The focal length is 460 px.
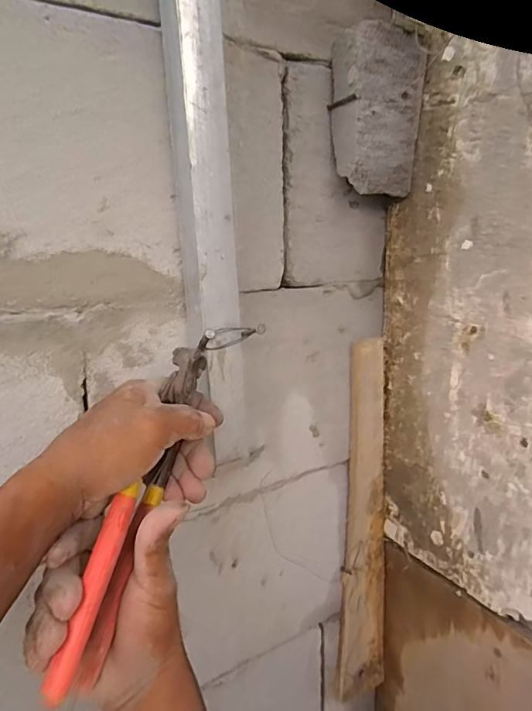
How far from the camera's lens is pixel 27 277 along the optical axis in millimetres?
329

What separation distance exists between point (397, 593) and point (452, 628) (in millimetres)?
88

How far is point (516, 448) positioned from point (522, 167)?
23.5 centimetres

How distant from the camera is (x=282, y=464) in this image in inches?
19.02

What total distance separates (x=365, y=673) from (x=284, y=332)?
1.554ft

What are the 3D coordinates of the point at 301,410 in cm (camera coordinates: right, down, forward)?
(3.8, 5.7, 47.9)

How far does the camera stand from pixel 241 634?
496 mm

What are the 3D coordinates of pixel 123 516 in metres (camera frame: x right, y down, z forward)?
(-0.089, 0.100, 0.283)

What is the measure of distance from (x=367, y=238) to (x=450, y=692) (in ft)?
1.683

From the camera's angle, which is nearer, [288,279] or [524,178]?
[524,178]

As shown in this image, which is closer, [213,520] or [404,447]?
[213,520]

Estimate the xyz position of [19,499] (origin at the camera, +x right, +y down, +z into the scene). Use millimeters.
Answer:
(-132, 77, 245)

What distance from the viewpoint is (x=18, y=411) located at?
343 millimetres

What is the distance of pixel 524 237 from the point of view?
0.369 m

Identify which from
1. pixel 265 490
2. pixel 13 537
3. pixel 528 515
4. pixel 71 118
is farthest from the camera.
pixel 265 490

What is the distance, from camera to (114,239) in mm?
354

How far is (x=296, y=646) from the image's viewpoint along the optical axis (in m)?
0.546

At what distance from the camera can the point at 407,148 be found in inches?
17.11

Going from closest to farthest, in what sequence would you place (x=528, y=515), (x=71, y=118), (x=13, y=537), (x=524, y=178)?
(x=13, y=537)
(x=71, y=118)
(x=524, y=178)
(x=528, y=515)

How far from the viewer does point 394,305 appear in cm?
49.5

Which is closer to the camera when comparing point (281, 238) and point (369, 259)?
point (281, 238)

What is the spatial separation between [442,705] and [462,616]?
0.140 m

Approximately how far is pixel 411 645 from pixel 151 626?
424 mm
